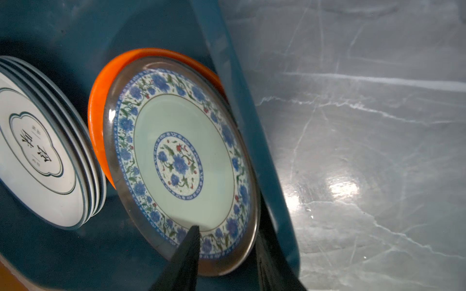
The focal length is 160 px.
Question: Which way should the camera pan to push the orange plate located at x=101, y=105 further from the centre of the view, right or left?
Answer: Right.

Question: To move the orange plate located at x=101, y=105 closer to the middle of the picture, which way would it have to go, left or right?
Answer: Right.

